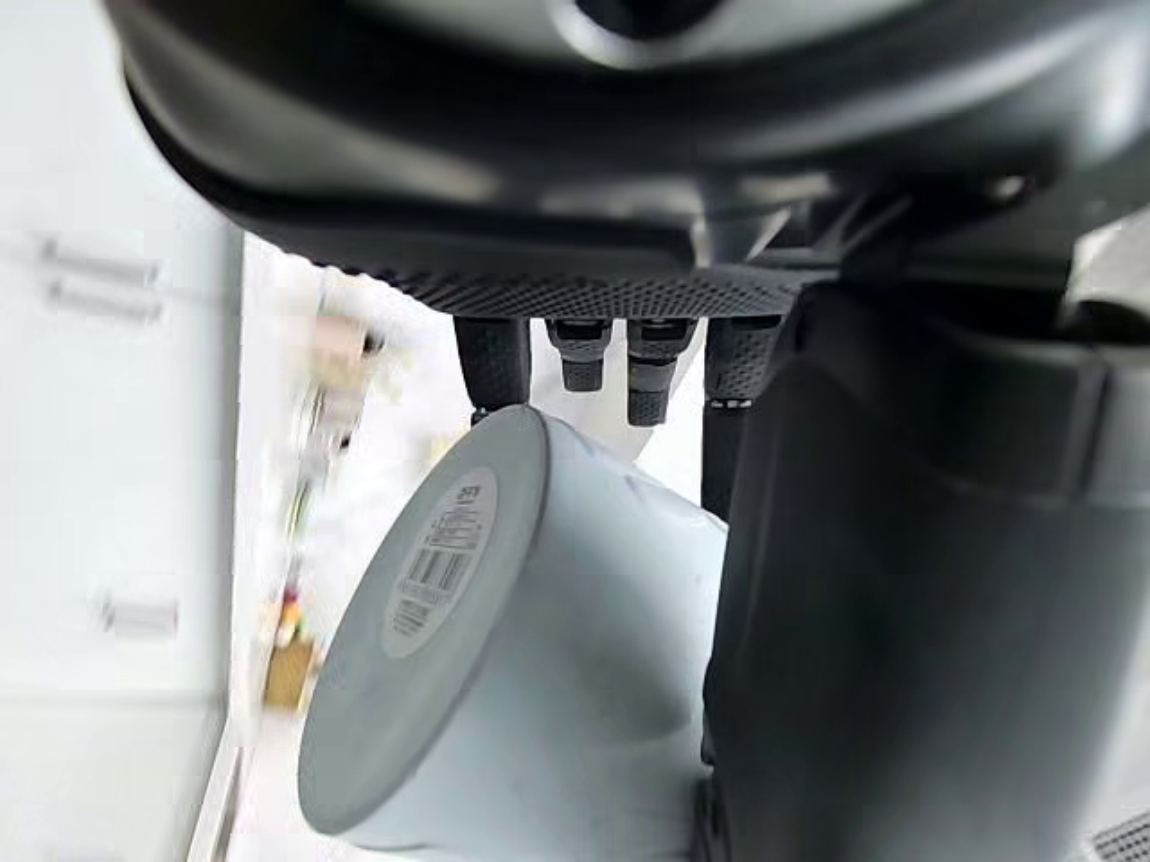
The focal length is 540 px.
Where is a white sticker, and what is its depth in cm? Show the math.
Position in the image: (444, 557)
Endpoints: (394, 656), (488, 470)
Apparent size = √((488 − 394)² + (656 − 470)²) = 208 px
Physical size ≈ 3.5 cm
Depth = focal length × physical size ÷ apparent size = 540 × 3.5 ÷ 208 = 9.1 cm
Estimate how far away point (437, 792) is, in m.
0.070
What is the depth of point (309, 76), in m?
0.043
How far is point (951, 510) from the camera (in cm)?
4.5
